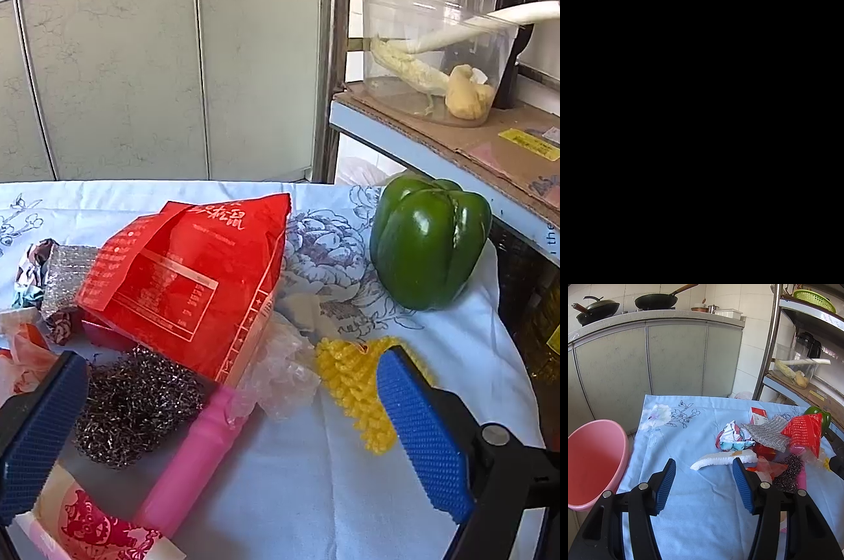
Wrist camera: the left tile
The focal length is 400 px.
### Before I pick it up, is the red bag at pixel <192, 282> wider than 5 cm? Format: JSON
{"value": true}

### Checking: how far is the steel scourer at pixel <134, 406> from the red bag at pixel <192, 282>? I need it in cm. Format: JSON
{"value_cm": 7.4}

